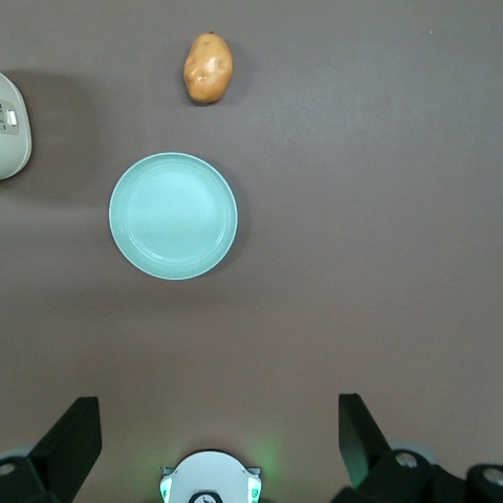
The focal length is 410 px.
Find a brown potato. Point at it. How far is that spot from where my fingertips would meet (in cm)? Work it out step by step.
Where the fingertips would meet: at (223, 391), depth ~ 15.5 cm
Brown potato: at (208, 67), depth ~ 54.9 cm
Forward = object depth - fingertip depth = 54.9 - 15.5 = 39.4 cm
Right of the fingertips ~ -4.6 cm
Down from the fingertips ~ -30.6 cm
Distance = sqrt(forward**2 + right**2 + down**2) = sqrt(39.4**2 + (-4.6)**2 + (-30.6)**2) = 50.1 cm
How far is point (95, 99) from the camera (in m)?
0.605
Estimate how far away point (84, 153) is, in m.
0.622
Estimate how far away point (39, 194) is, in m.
0.633
